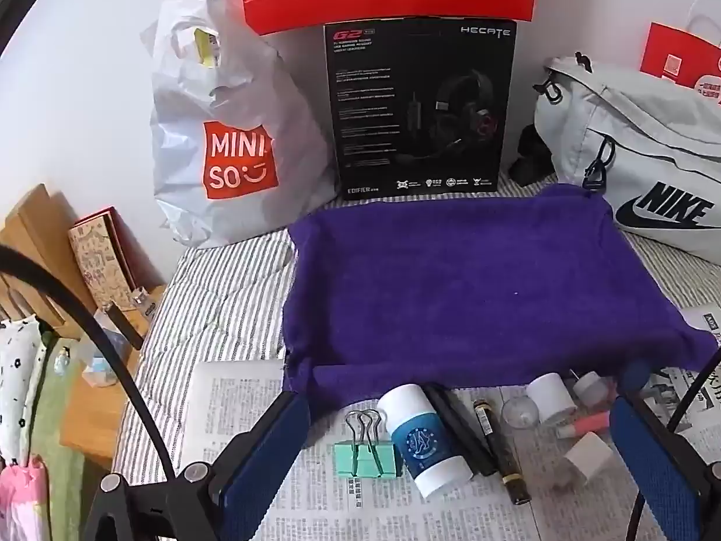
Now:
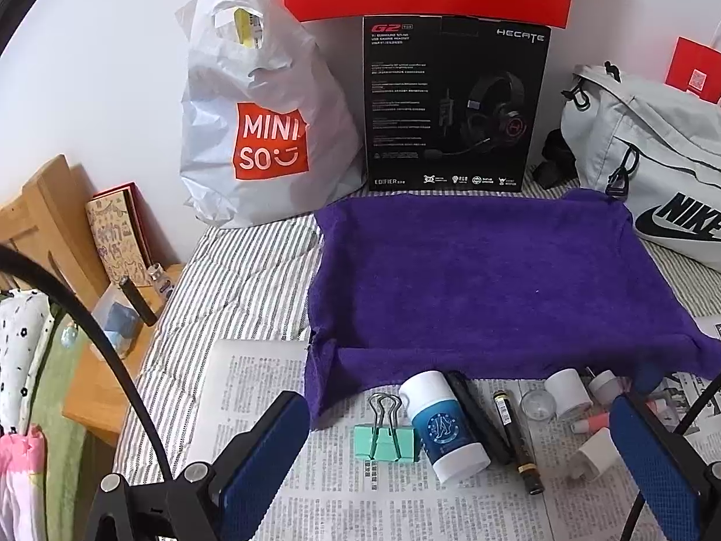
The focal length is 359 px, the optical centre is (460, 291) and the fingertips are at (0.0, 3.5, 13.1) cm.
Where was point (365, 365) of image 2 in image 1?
[342, 382]
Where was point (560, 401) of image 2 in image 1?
[542, 406]
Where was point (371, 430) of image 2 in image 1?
[351, 448]
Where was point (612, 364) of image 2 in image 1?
[597, 364]
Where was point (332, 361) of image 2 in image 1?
[308, 381]
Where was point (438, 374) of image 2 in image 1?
[416, 387]
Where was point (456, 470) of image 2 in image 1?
[440, 483]
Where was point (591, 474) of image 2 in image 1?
[578, 480]
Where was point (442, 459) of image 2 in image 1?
[424, 473]
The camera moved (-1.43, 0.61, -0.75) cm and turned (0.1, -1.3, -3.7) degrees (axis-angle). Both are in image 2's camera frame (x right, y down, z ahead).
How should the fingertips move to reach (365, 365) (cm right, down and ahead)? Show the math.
Same point in image 1: (342, 382)
Lens distortion: too large to triangulate
Depth by eye ≈ 24.9 cm
Right of the camera ≈ -6.9 cm
Down from the camera ≈ 5.3 cm
Offset = (right, down, depth) − fingertips = (-6.9, 5.3, 24.9) − (0.0, 3.5, 13.1) = (-6.9, 1.8, 11.8) cm
Between the fingers? no
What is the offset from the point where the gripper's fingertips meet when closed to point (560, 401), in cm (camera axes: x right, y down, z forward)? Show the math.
Same point in image 1: (542, 406)
Lens distortion: too large to triangulate
Depth by eye ≈ 25.0 cm
Right of the camera ≈ 7.4 cm
Down from the camera ≈ 8.1 cm
Offset = (right, down, depth) − fingertips = (7.4, 8.1, 25.0) − (0.0, 3.5, 13.1) = (7.4, 4.6, 11.9) cm
Between the fingers? no
